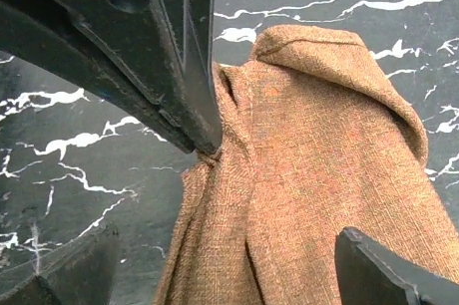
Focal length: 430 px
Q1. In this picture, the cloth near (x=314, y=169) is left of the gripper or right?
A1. right

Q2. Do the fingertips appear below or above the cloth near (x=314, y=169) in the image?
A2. below

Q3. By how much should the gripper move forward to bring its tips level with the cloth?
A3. approximately 53 mm

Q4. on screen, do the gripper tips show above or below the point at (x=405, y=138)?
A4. below

